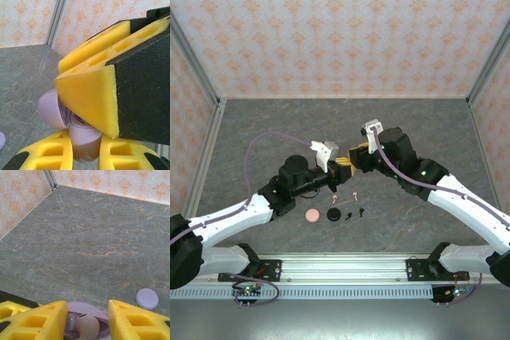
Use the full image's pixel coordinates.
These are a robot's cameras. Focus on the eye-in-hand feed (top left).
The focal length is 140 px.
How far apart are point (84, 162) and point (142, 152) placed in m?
0.04

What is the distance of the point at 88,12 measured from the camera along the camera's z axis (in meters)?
0.67

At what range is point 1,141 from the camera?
283mm

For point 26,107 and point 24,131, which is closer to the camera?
point 24,131

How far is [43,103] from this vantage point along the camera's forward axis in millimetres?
80

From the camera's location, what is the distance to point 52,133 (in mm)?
369

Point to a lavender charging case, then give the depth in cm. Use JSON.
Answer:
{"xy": [83, 132], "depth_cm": 7.2}

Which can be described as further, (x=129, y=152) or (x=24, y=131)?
(x=24, y=131)

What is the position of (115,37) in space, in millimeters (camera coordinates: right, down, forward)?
(21, -32, 95)

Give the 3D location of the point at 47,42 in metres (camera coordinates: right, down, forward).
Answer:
(-0.218, -0.247, 0.809)

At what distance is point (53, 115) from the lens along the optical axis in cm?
7.6

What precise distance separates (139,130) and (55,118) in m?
0.04

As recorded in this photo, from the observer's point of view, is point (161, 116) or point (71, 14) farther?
point (71, 14)

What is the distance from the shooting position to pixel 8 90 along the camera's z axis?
1.369ft

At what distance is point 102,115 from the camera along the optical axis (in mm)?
61

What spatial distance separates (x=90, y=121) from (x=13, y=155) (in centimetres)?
30.0

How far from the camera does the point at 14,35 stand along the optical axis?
2.054 feet

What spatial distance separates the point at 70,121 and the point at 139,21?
0.269 ft
